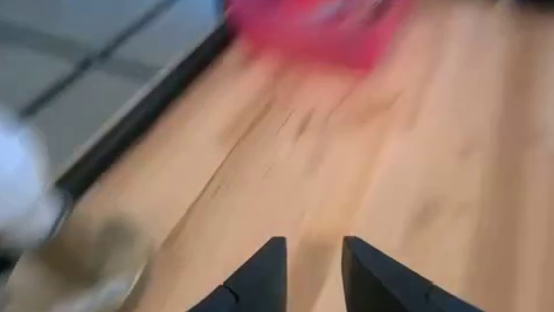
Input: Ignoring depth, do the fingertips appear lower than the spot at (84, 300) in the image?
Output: no
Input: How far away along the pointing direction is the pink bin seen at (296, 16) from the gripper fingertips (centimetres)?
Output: 35.0
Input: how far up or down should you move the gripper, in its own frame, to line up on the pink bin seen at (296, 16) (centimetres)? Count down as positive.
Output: -9.3
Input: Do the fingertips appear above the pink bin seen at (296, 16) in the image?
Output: no
